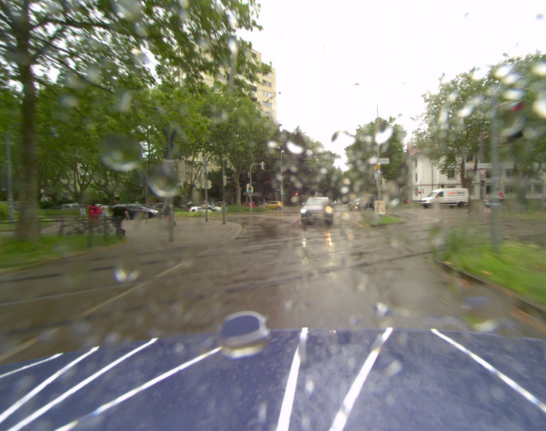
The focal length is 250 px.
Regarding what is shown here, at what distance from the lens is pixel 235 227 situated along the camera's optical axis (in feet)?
49.1

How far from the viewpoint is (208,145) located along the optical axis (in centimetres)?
3167

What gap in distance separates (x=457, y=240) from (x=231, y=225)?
13136 millimetres

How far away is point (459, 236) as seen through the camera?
5288 mm

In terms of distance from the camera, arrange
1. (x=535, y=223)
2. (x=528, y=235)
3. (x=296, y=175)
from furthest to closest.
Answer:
(x=296, y=175) > (x=535, y=223) > (x=528, y=235)

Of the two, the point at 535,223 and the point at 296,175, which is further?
the point at 296,175

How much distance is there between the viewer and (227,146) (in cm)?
3616

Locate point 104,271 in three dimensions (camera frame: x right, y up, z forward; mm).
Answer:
(-4044, -1345, 6868)

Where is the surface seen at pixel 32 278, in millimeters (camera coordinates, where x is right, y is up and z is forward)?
(-5384, -1398, 6593)

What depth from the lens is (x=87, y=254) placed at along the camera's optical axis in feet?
28.9

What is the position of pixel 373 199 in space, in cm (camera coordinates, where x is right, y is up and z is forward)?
(760, 119, 1789)

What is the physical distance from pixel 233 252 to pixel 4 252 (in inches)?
263

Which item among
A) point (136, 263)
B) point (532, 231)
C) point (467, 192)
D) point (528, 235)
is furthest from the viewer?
point (467, 192)

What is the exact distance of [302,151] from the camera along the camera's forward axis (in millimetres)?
52411

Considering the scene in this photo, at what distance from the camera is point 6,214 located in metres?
20.5

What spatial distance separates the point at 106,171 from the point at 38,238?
36504 millimetres

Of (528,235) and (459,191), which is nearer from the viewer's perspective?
(528,235)

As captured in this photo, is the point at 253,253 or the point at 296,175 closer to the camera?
the point at 253,253

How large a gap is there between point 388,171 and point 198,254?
164 ft

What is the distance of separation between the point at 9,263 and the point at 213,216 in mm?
17439

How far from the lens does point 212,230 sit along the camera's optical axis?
46.6ft

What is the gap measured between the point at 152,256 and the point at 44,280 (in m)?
2.45

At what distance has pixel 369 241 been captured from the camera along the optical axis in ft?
27.9
